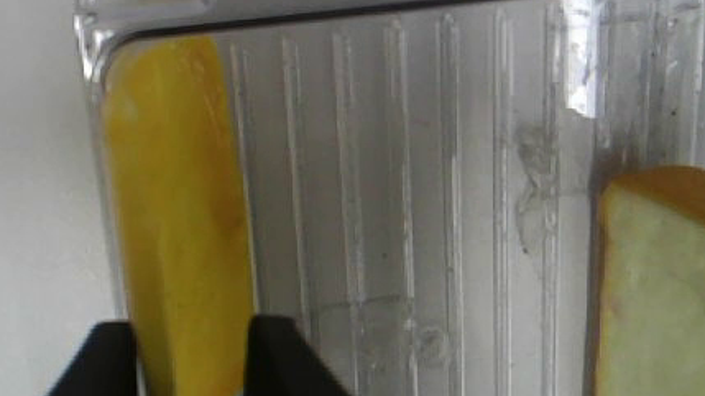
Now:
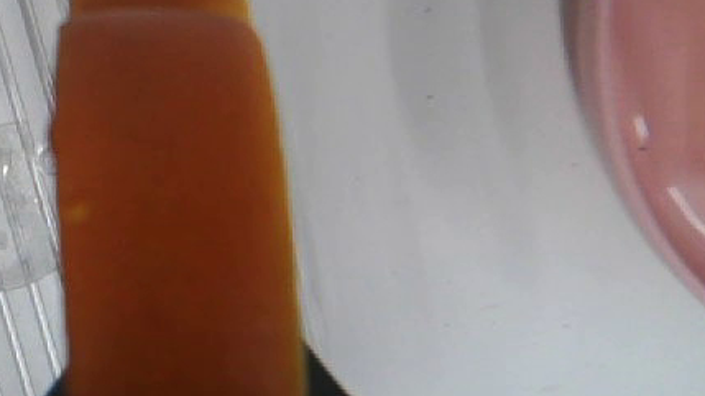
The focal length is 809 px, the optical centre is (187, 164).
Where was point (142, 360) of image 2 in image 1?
moved
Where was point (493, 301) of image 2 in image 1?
out of view
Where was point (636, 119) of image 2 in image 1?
out of view
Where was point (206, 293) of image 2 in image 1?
moved
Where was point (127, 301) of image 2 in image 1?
moved
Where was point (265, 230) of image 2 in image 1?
moved
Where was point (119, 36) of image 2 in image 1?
moved
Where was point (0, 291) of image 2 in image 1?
out of view
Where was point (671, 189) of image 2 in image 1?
out of view
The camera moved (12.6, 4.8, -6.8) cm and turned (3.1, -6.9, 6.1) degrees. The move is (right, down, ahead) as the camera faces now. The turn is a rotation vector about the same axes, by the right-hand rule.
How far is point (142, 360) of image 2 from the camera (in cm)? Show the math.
In image 1: it moved, so can't triangulate
Depth by eye ≈ 6.4 cm
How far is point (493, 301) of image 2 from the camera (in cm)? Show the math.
In image 1: out of view, so can't triangulate
Depth by eye ≈ 25.1 cm
